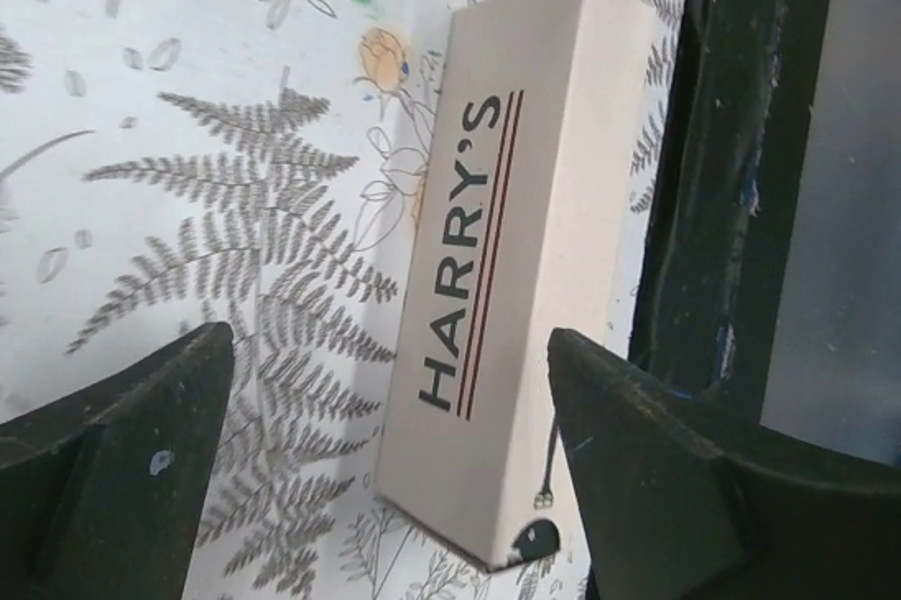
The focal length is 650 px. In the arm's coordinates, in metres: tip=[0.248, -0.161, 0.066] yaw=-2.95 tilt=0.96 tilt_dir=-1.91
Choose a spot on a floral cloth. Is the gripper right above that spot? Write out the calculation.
Floral cloth: pixel (161, 73)
Where the gripper would land: (286, 310)
Error right in the picture: about -0.034 m
Error up in the picture: about 0.065 m
Picture right, in the arm's axes = (cos(yaw), sin(yaw)) = (cos(-2.95), sin(-2.95)) = (-0.982, -0.190)
Picture up, in the arm's axes = (-sin(yaw), cos(yaw)) = (0.190, -0.982)
Move = error right * picture right + error up * picture up = -0.034 * (-0.982, -0.190) + 0.065 * (0.190, -0.982) = (0.046, -0.057) m
Goal = tip + move = (0.248, -0.161) + (0.046, -0.057) = (0.294, -0.218) m
Length of the move = sqrt(0.046^2 + (-0.057)^2) = 0.073 m
Lined up (within 0.02 m)? 0.073 >= 0.02, so no
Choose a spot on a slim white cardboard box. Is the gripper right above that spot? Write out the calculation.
Slim white cardboard box: pixel (541, 102)
Where the gripper would land: (286, 310)
Error right in the picture: about 0.054 m
Error up in the picture: about 0.060 m
Picture right, in the arm's axes = (cos(yaw), sin(yaw)) = (cos(-2.95), sin(-2.95)) = (-0.982, -0.190)
Picture up, in the arm's axes = (-sin(yaw), cos(yaw)) = (0.190, -0.982)
Move = error right * picture right + error up * picture up = 0.054 * (-0.982, -0.190) + 0.060 * (0.190, -0.982) = (-0.042, -0.069) m
Goal = tip + move = (0.248, -0.161) + (-0.042, -0.069) = (0.206, -0.230) m
Length of the move = sqrt((-0.042)^2 + (-0.069)^2) = 0.081 m
Lined up (within 0.02 m)? 0.081 >= 0.02, so no
